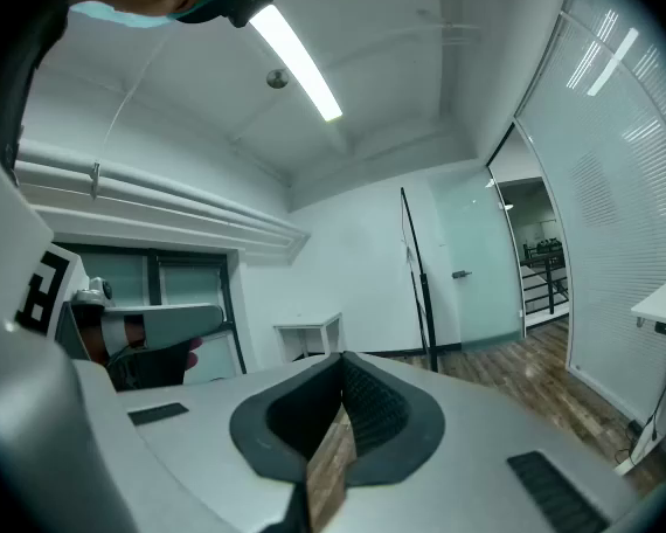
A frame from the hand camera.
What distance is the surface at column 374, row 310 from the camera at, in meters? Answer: 2.418 m.
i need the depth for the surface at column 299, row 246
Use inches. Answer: 116.9 in.
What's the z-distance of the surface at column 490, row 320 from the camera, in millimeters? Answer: 1750 mm.
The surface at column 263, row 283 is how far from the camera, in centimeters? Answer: 244.6 cm.
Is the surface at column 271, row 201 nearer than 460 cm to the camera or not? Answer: Yes.
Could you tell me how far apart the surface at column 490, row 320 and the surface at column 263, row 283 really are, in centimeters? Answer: 312.2 cm.
